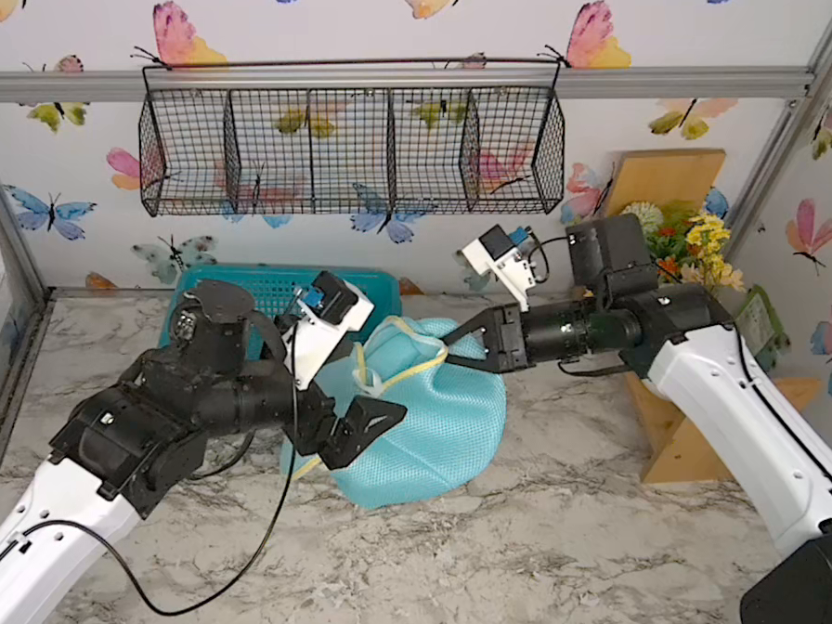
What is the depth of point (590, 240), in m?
0.65
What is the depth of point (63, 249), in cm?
120.3
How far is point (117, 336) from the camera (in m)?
1.18
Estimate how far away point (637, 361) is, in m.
0.60
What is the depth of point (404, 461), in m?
0.69
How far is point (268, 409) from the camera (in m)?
0.56
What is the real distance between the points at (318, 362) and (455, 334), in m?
0.21
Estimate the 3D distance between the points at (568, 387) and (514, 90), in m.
0.46
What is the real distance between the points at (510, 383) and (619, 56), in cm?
49.2
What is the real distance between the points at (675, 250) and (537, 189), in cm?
20.9
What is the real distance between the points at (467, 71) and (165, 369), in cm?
68.8
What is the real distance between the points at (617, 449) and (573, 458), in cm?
6.8
